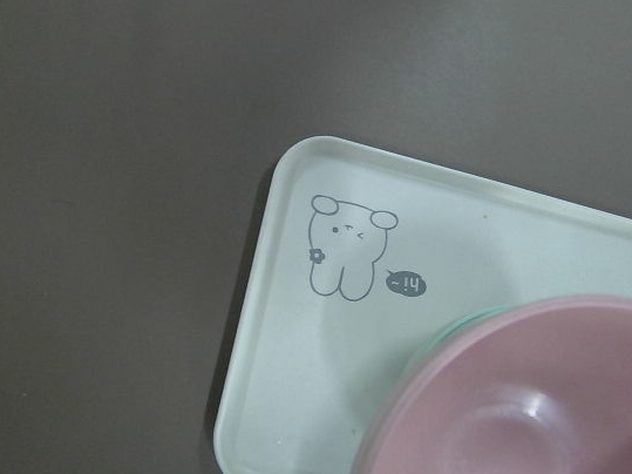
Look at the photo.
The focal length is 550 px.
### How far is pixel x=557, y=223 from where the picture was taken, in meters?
0.392 m.

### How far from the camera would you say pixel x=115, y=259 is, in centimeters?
32.3 cm.

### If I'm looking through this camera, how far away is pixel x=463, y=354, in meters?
0.214 m.

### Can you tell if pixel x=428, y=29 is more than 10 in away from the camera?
Yes.

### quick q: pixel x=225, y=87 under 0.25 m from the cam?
No.

